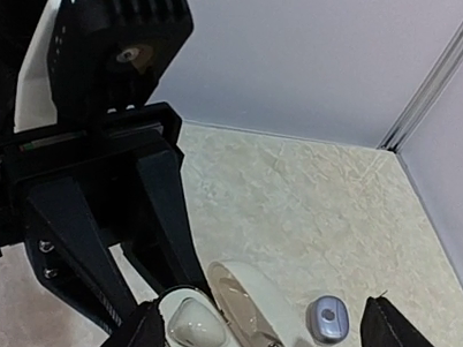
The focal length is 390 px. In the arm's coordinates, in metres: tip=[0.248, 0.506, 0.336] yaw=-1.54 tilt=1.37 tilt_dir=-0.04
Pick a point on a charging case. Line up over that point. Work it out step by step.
Charging case: pixel (271, 336)
Going straight down, the gripper lands at: (239, 345)
Gap right in the image ≈ 0.010 m
Gap up in the image ≈ 0.004 m
Image right, in the arm's axes = (cos(yaw), sin(yaw)) = (cos(-1.54), sin(-1.54)) = (0.031, -1.000)
Image up, in the arm's axes = (-sin(yaw), cos(yaw)) = (1.000, 0.031)
Move = gap right · image right + gap up · image up = 0.010 · (0.031, -1.000) + 0.004 · (1.000, 0.031) = (0.004, -0.010) m
New position = tip + move = (0.248, 0.506) + (0.004, -0.010) = (0.252, 0.496) m
Length of the move = √(0.004² + (-0.010)²) = 0.011 m
Lined up already (within 0.02 m)? 0.011 < 0.02, so yes
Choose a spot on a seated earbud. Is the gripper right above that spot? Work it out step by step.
Seated earbud: pixel (196, 327)
Going straight down, the gripper lands at: (239, 345)
Gap right in the image ≈ -0.013 m
Gap up in the image ≈ 0.003 m
Image right, in the arm's axes = (cos(yaw), sin(yaw)) = (cos(-1.54), sin(-1.54)) = (0.031, -1.000)
Image up, in the arm's axes = (-sin(yaw), cos(yaw)) = (1.000, 0.031)
Move = gap right · image right + gap up · image up = -0.013 · (0.031, -1.000) + 0.003 · (1.000, 0.031) = (0.003, 0.013) m
New position = tip + move = (0.248, 0.506) + (0.003, 0.013) = (0.251, 0.519) m
Length of the move = √(0.003² + 0.013²) = 0.013 m
Lined up (within 0.02 m)? 0.013 < 0.02, so yes
